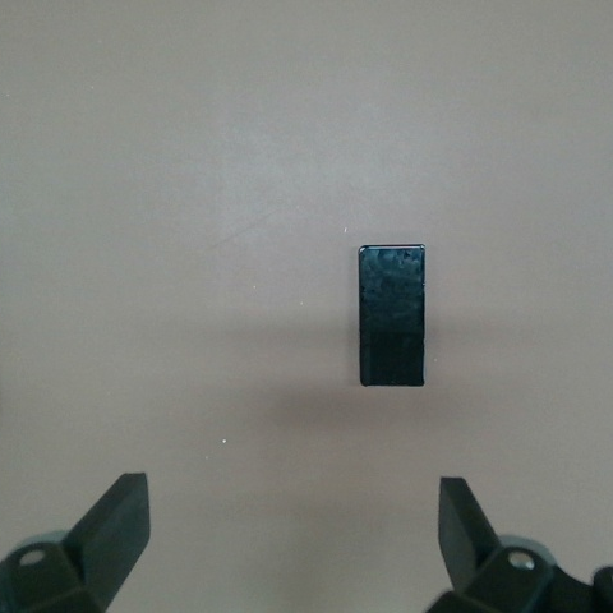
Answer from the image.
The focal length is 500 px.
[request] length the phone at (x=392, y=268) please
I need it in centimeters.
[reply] It's about 15.4cm long.
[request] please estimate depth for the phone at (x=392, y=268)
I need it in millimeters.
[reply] I'd estimate 538mm.
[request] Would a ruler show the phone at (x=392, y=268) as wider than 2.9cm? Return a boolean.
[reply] True
